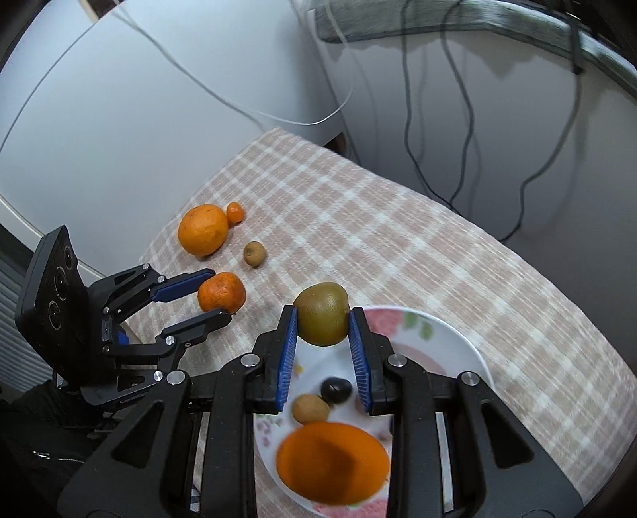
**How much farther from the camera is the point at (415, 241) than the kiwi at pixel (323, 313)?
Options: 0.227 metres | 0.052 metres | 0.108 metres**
0.108 metres

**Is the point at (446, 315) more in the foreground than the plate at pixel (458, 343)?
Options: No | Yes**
No

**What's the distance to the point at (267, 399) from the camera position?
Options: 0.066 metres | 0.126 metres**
0.066 metres

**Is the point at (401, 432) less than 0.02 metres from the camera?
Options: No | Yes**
No

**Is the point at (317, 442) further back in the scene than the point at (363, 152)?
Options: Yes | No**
No

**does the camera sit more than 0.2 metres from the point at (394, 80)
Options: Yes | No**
Yes

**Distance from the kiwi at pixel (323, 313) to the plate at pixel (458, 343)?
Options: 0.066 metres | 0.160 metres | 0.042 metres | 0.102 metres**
0.102 metres

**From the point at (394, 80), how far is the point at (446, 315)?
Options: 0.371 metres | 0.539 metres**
0.371 metres

